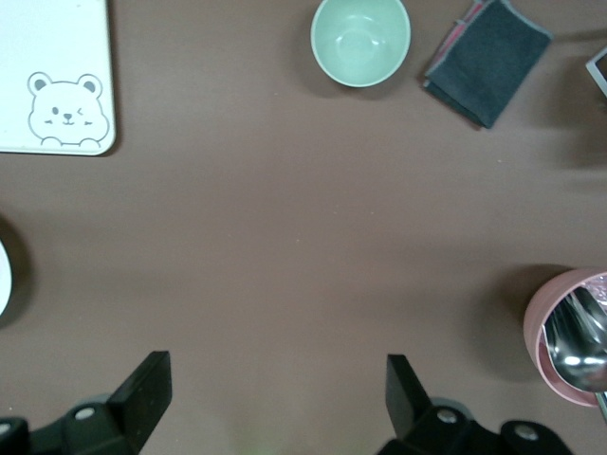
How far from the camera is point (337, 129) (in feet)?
1.689

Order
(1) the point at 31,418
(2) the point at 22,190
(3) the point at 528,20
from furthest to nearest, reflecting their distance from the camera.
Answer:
(1) the point at 31,418, (2) the point at 22,190, (3) the point at 528,20

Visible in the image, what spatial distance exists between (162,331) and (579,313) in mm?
618

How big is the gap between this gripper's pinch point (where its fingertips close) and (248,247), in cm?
39.8

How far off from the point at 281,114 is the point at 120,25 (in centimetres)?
24.7

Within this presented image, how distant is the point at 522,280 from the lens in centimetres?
55.0

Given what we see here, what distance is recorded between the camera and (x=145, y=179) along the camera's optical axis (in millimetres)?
537

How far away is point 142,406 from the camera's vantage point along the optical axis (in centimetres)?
12.3

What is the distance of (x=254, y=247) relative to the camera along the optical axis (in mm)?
553

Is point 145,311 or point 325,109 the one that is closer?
point 325,109

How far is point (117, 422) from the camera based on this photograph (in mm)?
110

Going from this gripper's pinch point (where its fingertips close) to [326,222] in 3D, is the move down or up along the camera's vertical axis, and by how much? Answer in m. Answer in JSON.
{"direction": "up", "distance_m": 0.070}

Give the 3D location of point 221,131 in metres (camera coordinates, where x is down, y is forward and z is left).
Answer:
(-0.139, 0.520, 0.120)

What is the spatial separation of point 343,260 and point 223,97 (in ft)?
0.954

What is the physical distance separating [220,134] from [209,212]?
0.379 ft

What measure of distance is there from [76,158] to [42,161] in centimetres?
5.2

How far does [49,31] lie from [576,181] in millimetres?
763

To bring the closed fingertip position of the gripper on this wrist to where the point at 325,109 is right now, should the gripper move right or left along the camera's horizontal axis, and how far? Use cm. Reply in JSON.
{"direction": "right", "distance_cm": 3.8}

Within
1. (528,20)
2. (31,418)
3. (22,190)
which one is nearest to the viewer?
(528,20)

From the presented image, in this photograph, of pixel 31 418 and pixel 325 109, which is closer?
pixel 325 109

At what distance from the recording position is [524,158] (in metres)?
0.515

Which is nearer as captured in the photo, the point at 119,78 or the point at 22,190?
the point at 119,78

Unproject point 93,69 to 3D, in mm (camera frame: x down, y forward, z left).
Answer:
(-221, 505, 295)

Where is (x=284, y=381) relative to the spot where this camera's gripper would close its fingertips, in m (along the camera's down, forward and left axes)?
(0.189, 0.432, 0.025)

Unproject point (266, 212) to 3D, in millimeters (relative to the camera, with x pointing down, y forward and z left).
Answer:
(-24, 542, 57)

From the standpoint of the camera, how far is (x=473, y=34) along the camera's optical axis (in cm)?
46.6

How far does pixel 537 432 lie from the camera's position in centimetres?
9.4
